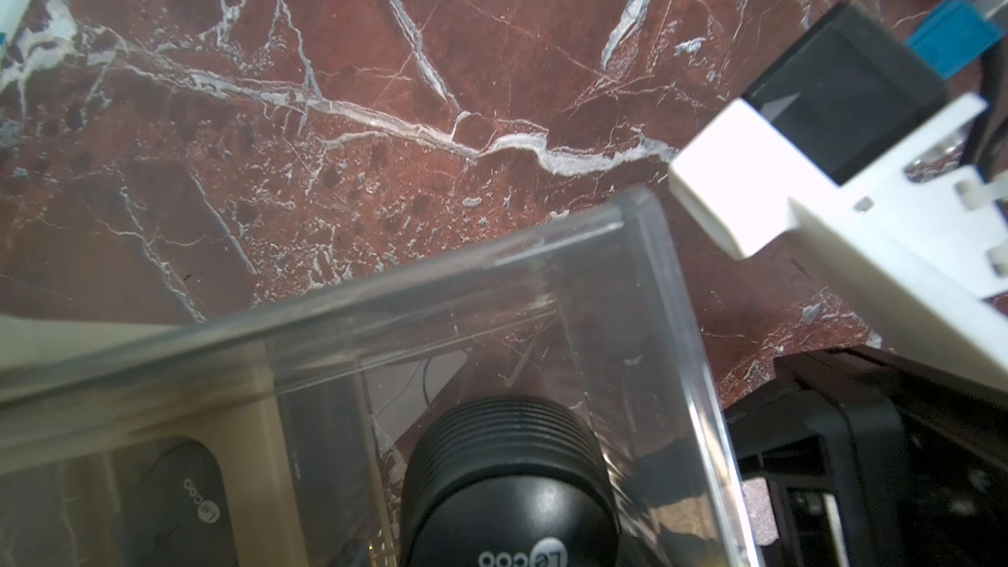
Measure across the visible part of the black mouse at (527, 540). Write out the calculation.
Physical size: about 5.0 cm
Edges: (400, 540), (618, 540)
Size in pixels = 618 - 400 = 218 px
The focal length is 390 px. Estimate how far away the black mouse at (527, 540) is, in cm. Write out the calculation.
Depth = focal length * physical size / size in pixels = 390 * 5.0 / 218 = 8.9 cm
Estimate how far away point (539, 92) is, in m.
0.206
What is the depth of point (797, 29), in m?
0.196
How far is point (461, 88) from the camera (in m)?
0.209
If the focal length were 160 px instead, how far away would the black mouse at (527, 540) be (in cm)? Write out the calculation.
Depth = focal length * physical size / size in pixels = 160 * 5.0 / 218 = 3.7 cm
